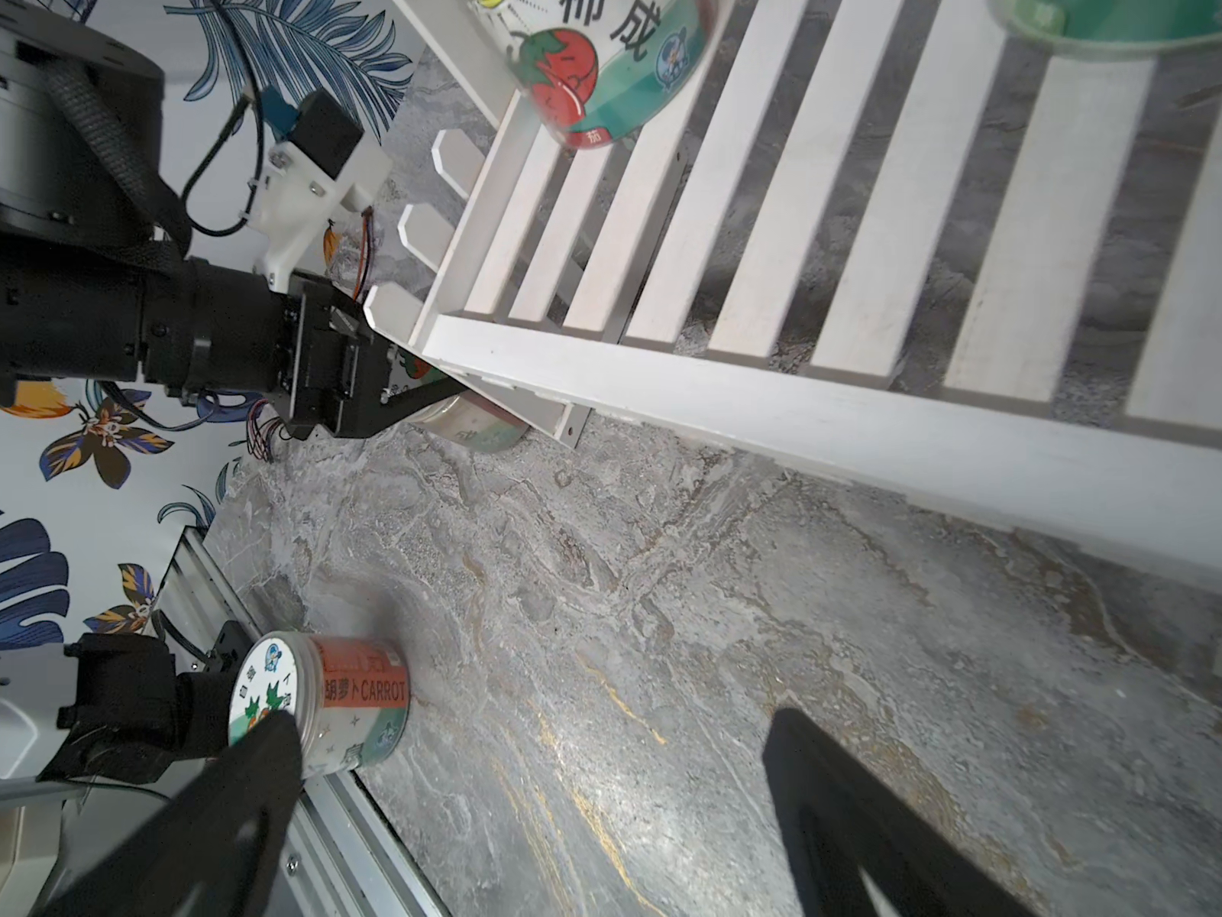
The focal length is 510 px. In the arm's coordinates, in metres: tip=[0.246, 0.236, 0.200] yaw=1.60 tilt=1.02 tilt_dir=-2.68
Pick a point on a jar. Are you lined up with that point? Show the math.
Jar: at (599, 59)
Where the gripper would land if lowered straight down: (769, 715)
Gap right in the image ~ 0.011 m, after correcting for the viewing angle (in raw pixels, the point is left of the landing spot)
Gap up in the image ~ 0.208 m
Image right, in the arm's axes = (cos(yaw), sin(yaw)) = (cos(1.60), sin(1.60)) = (-0.029, 1.000)
Image up, in the arm's axes = (-sin(yaw), cos(yaw)) = (-1.000, -0.029)
Move = gap right * image right + gap up * image up = 0.011 * (-0.029, 1.000) + 0.208 * (-1.000, -0.029) = (-0.208, 0.005) m
Goal = tip + move = (0.246, 0.236) + (-0.208, 0.005) = (0.038, 0.241) m
Distance to move = sqrt((-0.208)**2 + 0.005**2) = 0.208 m
Lined up (within 0.02 m)? 0.208 >= 0.02, so no
